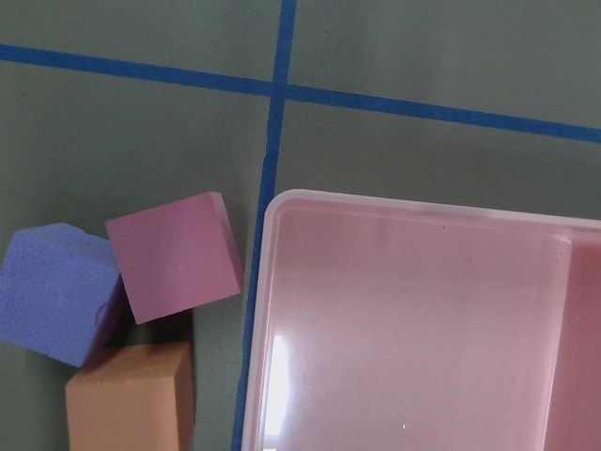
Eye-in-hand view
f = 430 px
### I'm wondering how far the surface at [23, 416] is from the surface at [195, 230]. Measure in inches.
~7.6 inches.

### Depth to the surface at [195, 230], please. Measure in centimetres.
~24.0 centimetres.

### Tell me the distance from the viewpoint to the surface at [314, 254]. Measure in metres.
~0.305 metres.

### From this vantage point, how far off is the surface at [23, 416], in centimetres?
~29.6 centimetres.

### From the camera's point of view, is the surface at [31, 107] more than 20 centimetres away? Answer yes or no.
Yes.

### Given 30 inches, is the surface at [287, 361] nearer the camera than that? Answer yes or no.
Yes.

